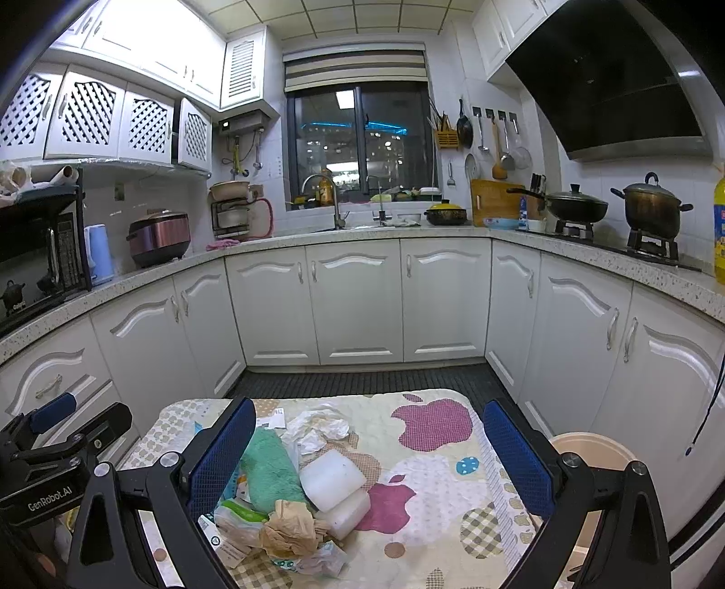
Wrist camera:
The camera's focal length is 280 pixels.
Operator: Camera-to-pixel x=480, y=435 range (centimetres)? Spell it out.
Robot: thirty-seven centimetres
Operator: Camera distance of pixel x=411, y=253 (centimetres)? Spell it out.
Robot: one hundred thirty-one centimetres
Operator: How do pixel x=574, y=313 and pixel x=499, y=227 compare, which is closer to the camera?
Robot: pixel x=574, y=313
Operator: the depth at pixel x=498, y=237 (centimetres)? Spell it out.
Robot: one hundred fifteen centimetres
